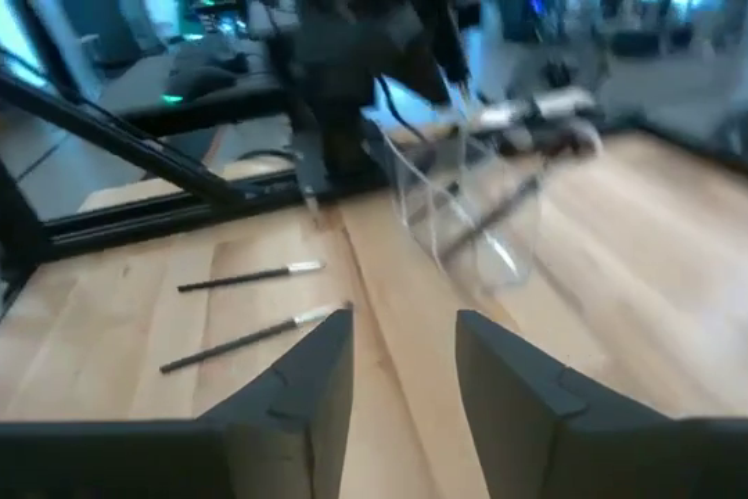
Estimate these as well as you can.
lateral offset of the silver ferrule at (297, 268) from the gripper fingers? 7.4 cm to the left.
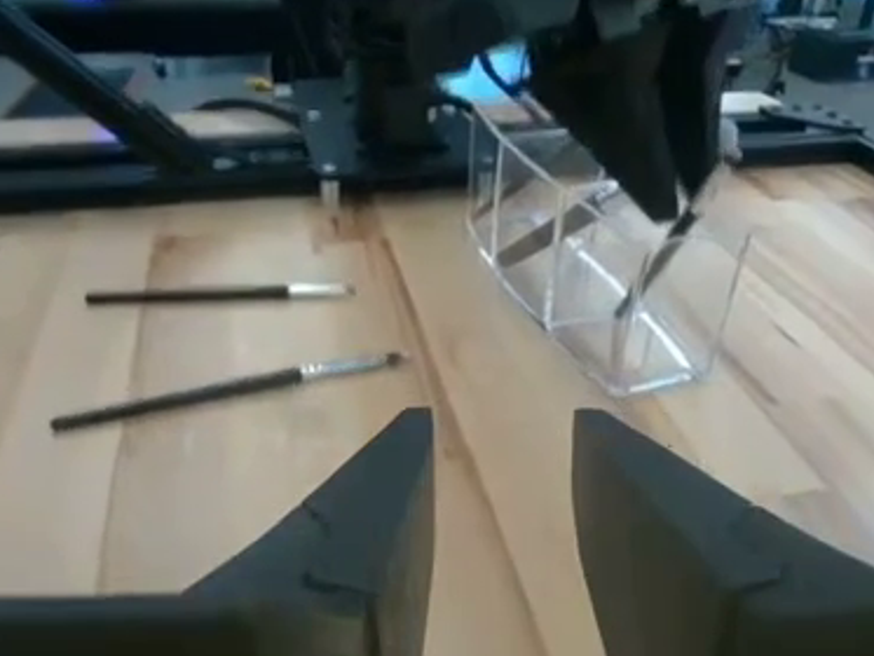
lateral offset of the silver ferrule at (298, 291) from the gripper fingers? 8.3 cm to the left.
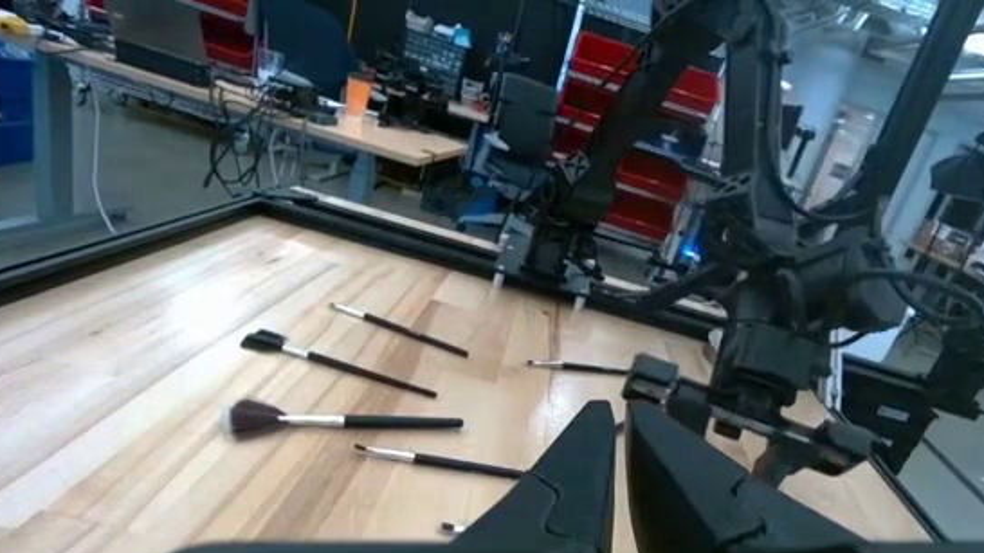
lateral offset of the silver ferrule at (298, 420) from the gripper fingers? 18.8 cm to the left.
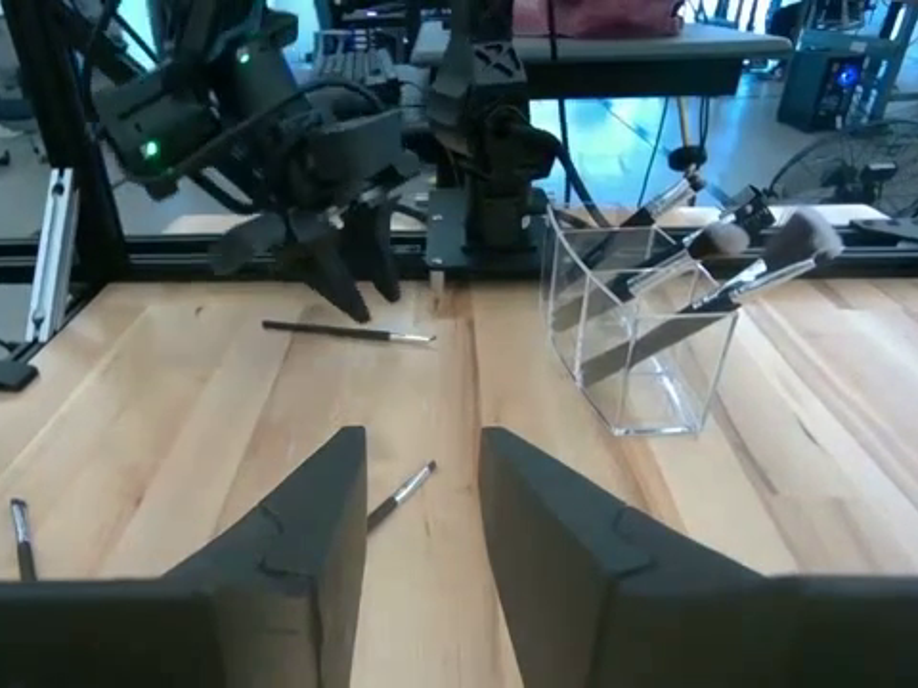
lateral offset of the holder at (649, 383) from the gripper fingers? 16.8 cm to the right.
